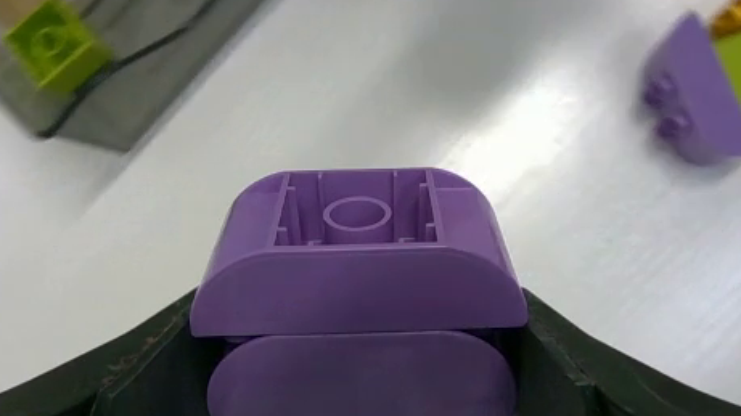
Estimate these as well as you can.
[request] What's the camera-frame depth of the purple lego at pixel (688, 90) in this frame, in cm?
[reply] Approx. 25.2cm
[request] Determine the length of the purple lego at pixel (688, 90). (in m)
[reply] Approx. 0.055m
